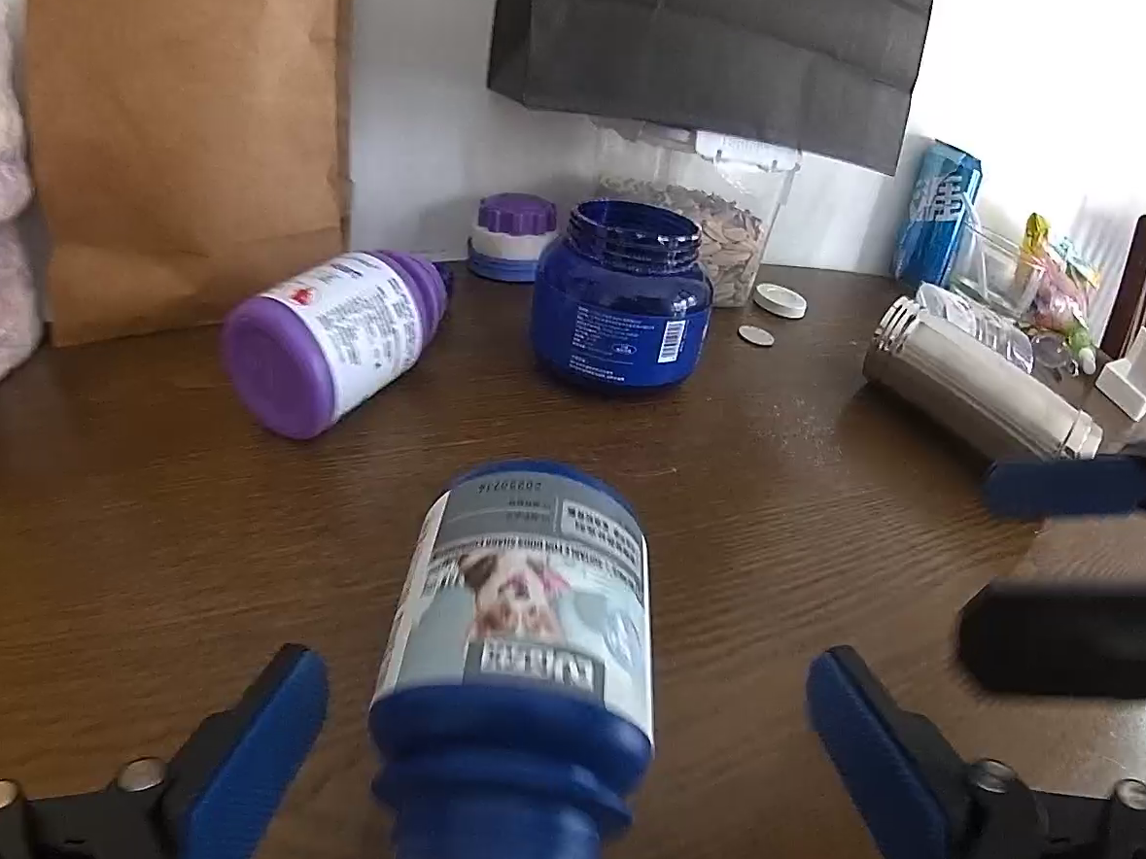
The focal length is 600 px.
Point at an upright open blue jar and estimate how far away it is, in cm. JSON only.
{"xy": [620, 294], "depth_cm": 25.6}
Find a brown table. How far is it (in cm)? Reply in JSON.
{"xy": [763, 562], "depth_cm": 21.5}
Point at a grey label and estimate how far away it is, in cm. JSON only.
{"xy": [516, 669], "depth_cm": 10.6}
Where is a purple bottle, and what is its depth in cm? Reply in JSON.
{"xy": [336, 343], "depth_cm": 21.1}
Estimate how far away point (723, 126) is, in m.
0.280
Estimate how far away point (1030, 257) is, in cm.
51.1
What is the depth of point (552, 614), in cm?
11.5
